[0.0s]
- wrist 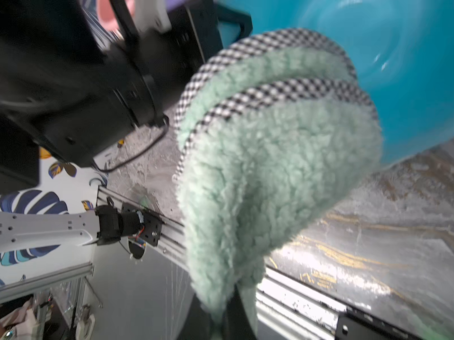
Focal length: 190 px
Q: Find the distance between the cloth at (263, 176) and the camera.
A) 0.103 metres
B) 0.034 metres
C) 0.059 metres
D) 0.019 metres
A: C)
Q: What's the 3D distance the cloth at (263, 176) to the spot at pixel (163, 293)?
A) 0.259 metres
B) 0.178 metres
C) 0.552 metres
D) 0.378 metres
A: C)
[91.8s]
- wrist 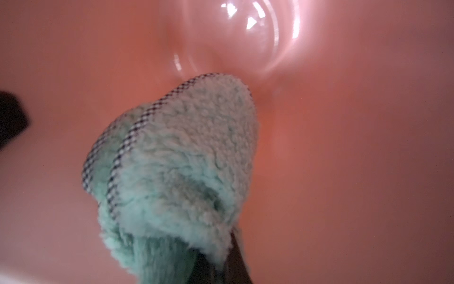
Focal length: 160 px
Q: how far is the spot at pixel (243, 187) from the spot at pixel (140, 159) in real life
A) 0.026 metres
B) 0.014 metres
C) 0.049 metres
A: C)
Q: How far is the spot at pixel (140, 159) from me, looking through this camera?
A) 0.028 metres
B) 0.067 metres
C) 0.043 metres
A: B)
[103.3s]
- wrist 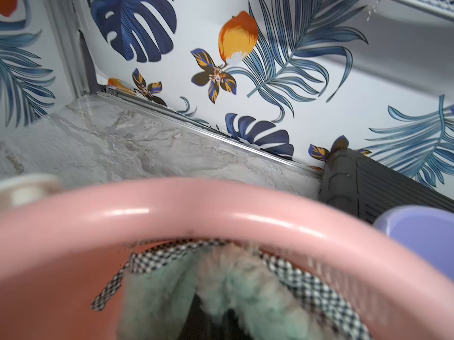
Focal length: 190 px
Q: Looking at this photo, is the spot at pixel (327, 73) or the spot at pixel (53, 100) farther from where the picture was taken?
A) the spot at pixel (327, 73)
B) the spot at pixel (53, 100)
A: B)
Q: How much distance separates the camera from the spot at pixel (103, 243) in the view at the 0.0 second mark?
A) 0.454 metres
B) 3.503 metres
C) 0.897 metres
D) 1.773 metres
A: A)
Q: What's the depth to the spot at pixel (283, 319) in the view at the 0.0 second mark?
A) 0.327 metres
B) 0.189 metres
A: A)
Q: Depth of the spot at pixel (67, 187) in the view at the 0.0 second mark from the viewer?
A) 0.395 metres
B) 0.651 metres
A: B)
